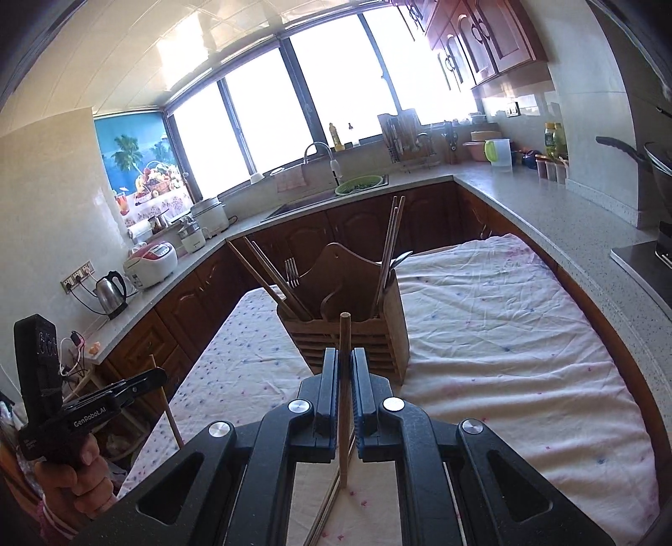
Under 200mm from the camera, the holder near (357, 336)? Answer yes or no. -> No
How far away does pixel (264, 433) sit from the point where this was shot (millimetres)? -> Roughly 63mm
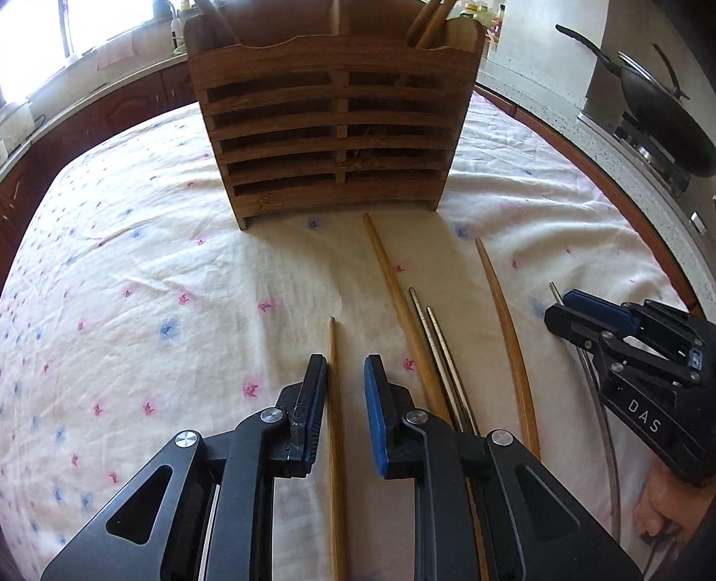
Under 200mm from the camera, the wooden chopstick near (335, 449)? Answer yes or no. -> Yes
How far away does pixel (453, 190) sit from the point where this was shot (millimetres)? -> Roughly 210mm
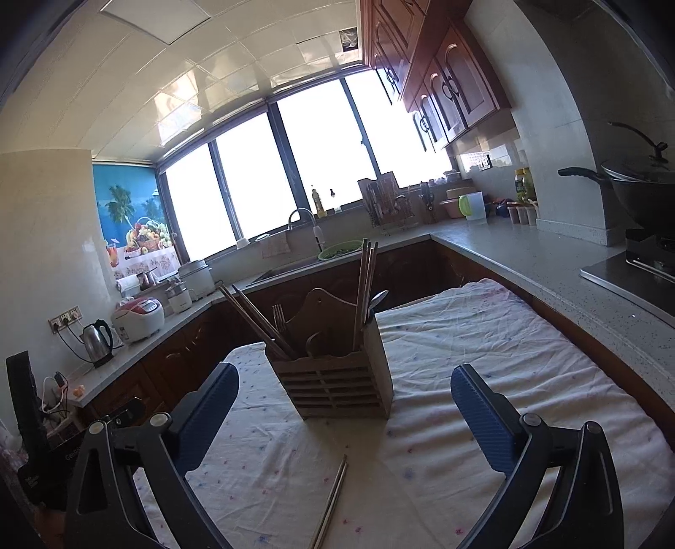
Under 200mm from the camera, the flowered tablecloth near (485, 359)? Answer yes or no. -> No
How far away does the spoon near (376, 302) sit from the point where this was shot (millimetres)? -> Roughly 329mm
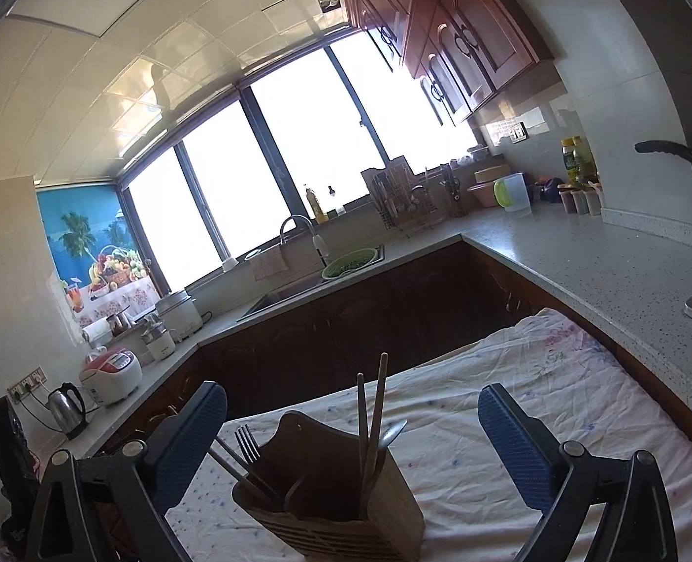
Under 200mm from the camera, the grey counter near (590, 264)? Answer yes or no. -> No
How far away does the fork near (248, 444) sit from the point where this was shot (millimetres)? -> Roughly 272mm
